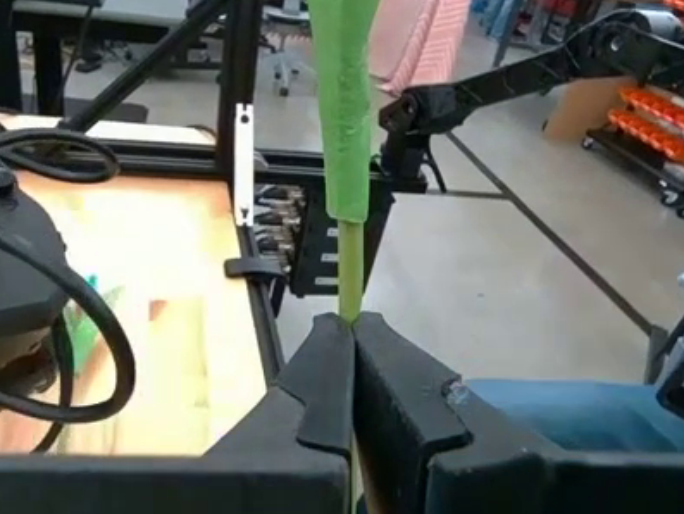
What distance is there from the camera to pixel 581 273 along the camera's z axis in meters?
2.575

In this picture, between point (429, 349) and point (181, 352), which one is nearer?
point (181, 352)

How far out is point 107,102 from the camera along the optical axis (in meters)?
0.645

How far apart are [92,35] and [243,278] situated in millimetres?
894

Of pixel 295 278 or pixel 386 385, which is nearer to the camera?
pixel 386 385

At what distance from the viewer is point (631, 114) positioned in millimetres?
3787

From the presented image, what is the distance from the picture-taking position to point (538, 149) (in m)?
3.931

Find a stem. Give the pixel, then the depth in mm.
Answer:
(347, 140), 103 mm

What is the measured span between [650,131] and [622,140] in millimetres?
267

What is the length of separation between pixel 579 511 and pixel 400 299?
208.6cm

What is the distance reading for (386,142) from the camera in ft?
2.595

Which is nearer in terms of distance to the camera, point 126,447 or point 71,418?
point 71,418

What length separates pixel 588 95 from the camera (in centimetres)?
384.6

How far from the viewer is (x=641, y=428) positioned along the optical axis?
0.741 m

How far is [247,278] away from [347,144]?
0.472m

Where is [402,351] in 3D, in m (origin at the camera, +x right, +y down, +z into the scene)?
(0.009, 0.015, 0.089)

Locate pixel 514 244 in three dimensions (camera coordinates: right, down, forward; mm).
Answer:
(798, -62, 2690)

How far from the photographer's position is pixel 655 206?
3.431 m
